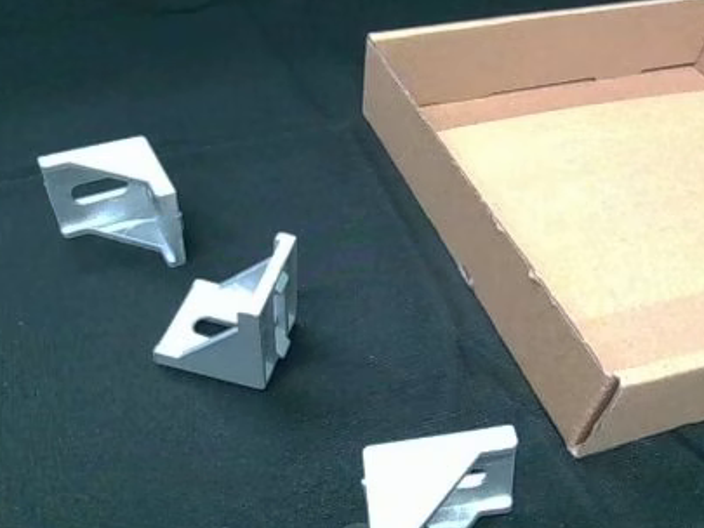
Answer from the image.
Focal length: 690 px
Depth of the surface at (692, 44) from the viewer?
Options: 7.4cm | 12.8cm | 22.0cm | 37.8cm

37.8cm

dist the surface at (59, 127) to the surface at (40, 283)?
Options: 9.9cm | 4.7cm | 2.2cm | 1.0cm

9.9cm

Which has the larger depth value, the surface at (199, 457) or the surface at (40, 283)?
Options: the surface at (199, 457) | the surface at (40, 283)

the surface at (40, 283)

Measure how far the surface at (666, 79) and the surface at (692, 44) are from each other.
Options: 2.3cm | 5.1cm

2.3cm

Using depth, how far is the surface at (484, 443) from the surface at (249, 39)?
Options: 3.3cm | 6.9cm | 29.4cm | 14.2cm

29.4cm

